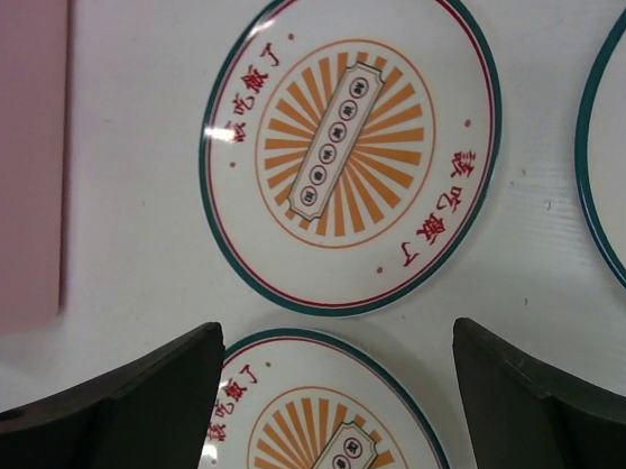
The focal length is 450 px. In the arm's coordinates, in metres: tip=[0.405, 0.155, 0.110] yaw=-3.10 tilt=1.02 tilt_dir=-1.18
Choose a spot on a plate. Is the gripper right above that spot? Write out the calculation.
Plate: at (352, 126)
Spot straight below the gripper: (423, 318)
Offset right in the image ~ -0.035 m
Offset up in the image ~ 0.102 m
Image right, in the arm's axes = (cos(yaw), sin(yaw)) = (cos(-3.10), sin(-3.10)) = (-0.999, -0.042)
Image up, in the arm's axes = (-sin(yaw), cos(yaw)) = (0.042, -0.999)
Move = offset right * image right + offset up * image up = -0.035 * (-0.999, -0.042) + 0.102 * (0.042, -0.999) = (0.039, -0.100) m
Goal = tip + move = (0.405, 0.155) + (0.039, -0.100) = (0.444, 0.055) m
Length of the move = sqrt(0.039**2 + (-0.100)**2) = 0.107 m
Lined up (within 0.02 m)? 0.107 >= 0.02, so no
